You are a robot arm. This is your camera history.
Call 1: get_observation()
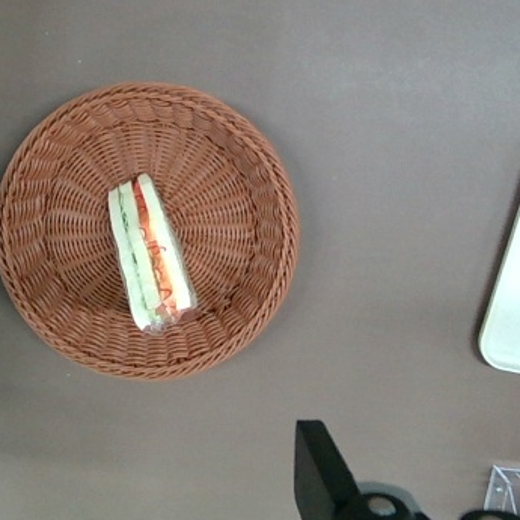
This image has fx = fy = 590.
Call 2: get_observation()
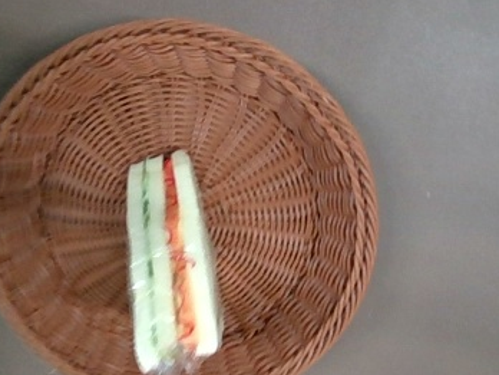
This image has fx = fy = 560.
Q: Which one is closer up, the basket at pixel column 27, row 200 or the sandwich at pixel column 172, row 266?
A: The sandwich.
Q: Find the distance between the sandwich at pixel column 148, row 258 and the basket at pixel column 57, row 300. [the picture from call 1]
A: 13.3 cm.
